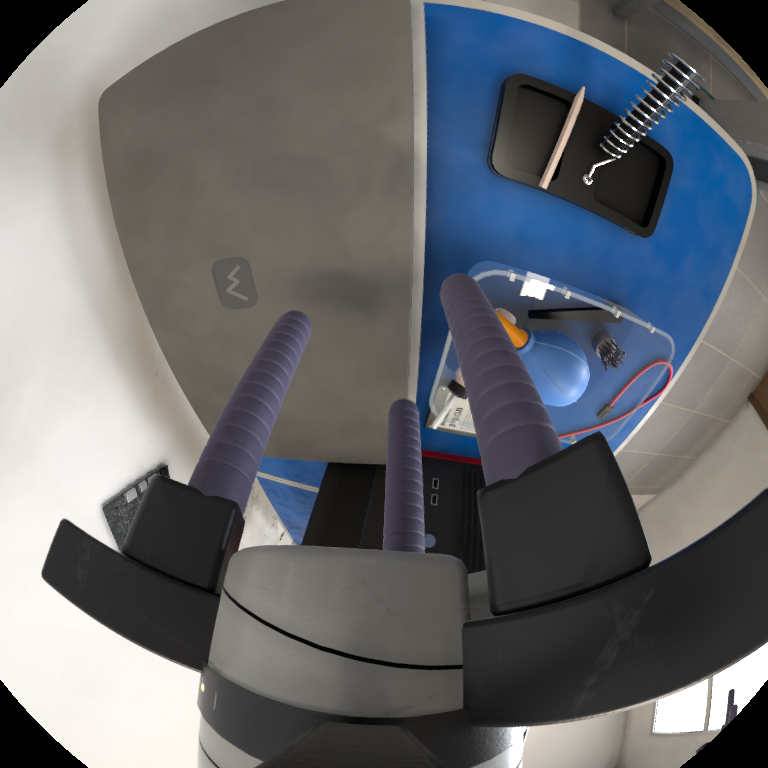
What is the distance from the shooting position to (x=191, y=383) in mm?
263

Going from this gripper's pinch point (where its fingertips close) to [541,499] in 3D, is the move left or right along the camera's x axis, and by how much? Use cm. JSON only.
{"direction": "right", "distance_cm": 2.4}

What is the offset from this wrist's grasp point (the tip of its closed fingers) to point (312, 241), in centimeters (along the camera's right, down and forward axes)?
(-4.7, -7.2, 3.2)

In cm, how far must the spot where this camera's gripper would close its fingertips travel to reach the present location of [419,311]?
8.4

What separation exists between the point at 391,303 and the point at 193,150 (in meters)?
0.184

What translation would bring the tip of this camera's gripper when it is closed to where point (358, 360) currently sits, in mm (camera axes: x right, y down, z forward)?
(-21, 2, 96)

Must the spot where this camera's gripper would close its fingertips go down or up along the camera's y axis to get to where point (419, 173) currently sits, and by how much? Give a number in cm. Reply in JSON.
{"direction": "up", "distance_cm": 10.8}

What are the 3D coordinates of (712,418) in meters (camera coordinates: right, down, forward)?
(2.085, 0.219, 0.986)

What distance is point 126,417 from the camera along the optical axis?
31.0 cm

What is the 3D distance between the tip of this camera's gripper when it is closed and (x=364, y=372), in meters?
0.106

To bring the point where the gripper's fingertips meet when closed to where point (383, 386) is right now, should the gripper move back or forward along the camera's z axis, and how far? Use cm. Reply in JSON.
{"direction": "forward", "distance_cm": 11.4}

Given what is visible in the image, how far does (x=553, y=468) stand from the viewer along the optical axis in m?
0.040

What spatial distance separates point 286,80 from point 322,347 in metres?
0.198

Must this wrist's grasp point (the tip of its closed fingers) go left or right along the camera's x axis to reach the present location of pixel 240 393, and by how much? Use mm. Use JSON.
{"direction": "left", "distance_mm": 45}

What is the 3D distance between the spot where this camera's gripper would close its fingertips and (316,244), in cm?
9.0

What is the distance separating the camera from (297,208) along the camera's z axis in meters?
0.156

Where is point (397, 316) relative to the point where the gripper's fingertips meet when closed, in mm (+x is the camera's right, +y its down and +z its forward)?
(9, -28, 68)

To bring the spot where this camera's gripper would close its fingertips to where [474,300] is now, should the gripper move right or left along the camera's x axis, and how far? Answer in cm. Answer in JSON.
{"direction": "right", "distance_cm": 2.9}

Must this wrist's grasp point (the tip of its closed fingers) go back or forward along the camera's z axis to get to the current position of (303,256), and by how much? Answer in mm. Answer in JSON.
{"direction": "forward", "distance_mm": 39}

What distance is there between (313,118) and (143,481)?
1.692 feet
